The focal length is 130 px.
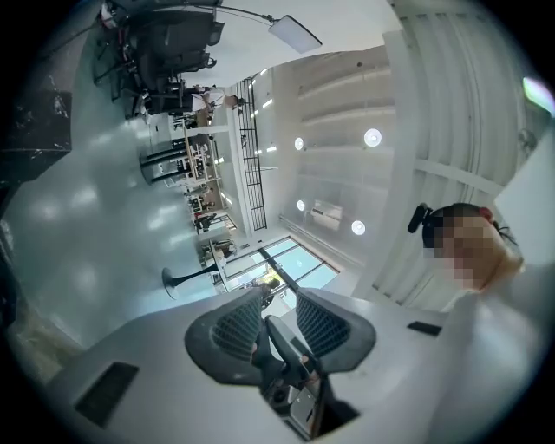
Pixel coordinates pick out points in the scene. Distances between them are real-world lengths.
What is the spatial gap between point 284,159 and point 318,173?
2118 millimetres

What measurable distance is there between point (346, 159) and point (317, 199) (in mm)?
2515

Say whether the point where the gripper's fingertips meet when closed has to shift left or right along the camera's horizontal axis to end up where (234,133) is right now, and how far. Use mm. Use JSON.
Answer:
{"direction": "left", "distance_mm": 2144}

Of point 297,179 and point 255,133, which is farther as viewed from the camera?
point 297,179

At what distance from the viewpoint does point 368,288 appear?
185.7cm

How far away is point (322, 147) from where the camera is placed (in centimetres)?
564.3

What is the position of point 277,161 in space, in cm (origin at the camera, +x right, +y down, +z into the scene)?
(-20.4, -344.2, 688.0)

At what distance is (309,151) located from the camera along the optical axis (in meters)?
6.33

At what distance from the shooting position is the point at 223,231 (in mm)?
6859

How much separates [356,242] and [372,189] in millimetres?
2412

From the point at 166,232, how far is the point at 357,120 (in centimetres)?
700.1

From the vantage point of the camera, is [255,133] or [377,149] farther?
[255,133]

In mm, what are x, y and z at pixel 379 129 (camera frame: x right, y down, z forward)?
(3584, -3413, 3457)

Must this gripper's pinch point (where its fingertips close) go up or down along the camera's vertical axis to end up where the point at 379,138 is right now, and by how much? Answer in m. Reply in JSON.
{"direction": "up", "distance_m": 2.599}

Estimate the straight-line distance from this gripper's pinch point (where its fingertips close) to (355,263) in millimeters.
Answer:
5768

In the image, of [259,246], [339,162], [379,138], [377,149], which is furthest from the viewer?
[259,246]

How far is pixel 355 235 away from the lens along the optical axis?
17.701 ft

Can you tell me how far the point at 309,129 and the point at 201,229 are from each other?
8.61 m

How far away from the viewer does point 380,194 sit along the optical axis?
4163mm

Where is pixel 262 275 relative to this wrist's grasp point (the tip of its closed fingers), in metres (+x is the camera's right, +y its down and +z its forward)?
(-0.828, 2.275, 5.452)

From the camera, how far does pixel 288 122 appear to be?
19.682 ft

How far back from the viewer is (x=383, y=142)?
350.7 cm

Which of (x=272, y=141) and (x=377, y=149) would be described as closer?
(x=377, y=149)

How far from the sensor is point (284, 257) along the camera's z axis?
608.3 centimetres

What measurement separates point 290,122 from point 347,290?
8.23 m

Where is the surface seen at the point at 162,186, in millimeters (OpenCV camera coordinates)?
(-2831, -875, 2441)

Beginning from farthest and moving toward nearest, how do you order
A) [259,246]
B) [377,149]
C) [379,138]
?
1. [259,246]
2. [377,149]
3. [379,138]
